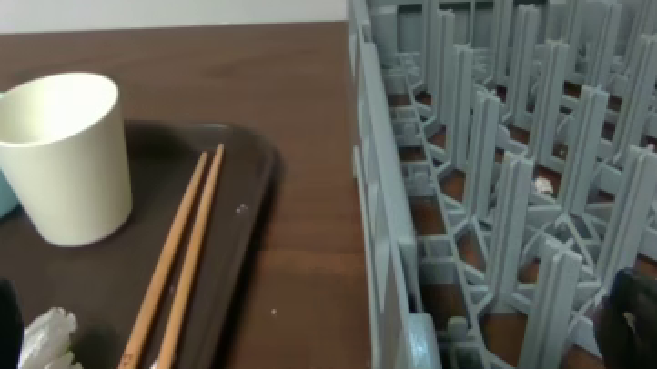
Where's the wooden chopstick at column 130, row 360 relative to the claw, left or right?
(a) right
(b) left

(b) left

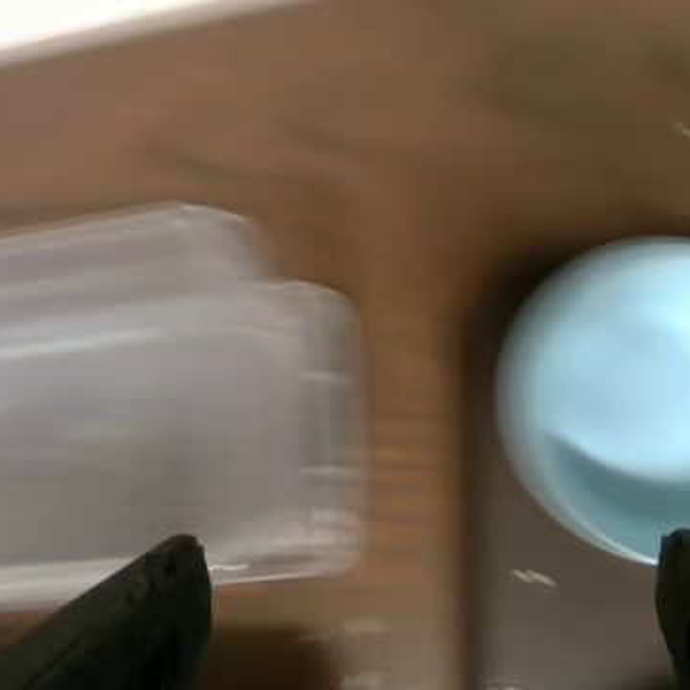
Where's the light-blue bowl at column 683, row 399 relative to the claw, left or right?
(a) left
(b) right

(b) right

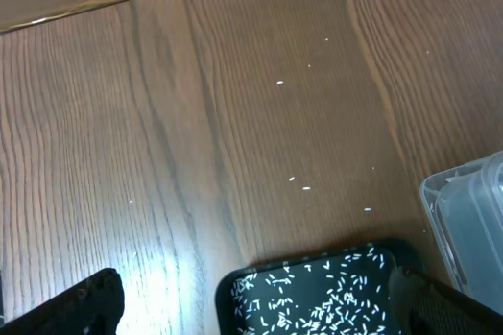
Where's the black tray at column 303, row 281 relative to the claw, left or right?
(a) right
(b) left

(a) right

